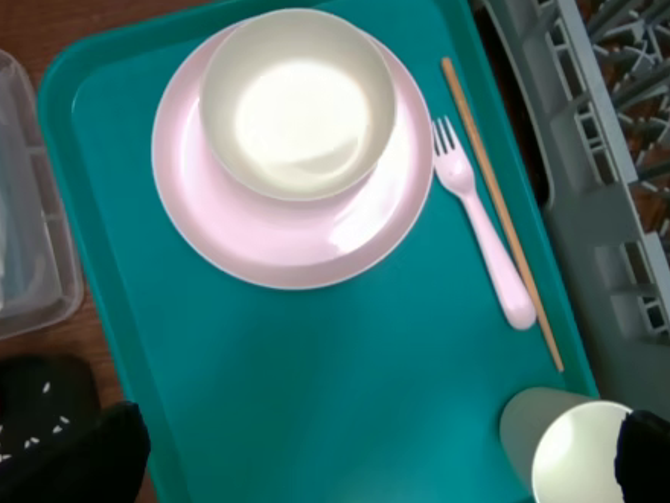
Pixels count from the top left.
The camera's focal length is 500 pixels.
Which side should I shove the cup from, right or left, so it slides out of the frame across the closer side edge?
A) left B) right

A

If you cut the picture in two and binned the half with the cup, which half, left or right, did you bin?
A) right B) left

A

